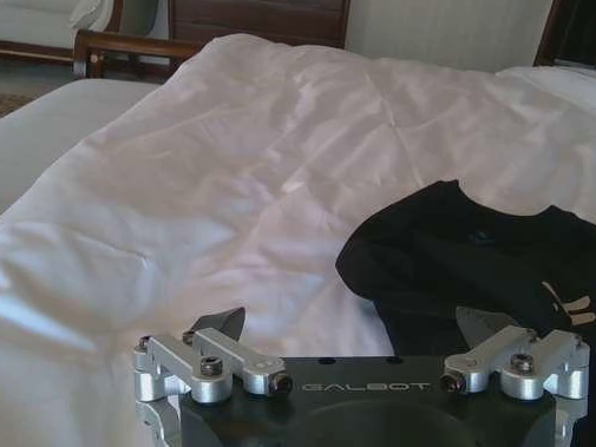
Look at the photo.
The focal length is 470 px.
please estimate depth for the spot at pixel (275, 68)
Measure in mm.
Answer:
1265 mm
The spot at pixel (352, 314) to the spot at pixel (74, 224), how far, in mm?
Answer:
254 mm
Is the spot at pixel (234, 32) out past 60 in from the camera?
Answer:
yes
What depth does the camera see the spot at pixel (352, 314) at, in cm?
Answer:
39.4 cm
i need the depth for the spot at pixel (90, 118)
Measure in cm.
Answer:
127.1 cm
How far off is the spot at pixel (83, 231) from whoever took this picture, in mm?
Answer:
416 mm
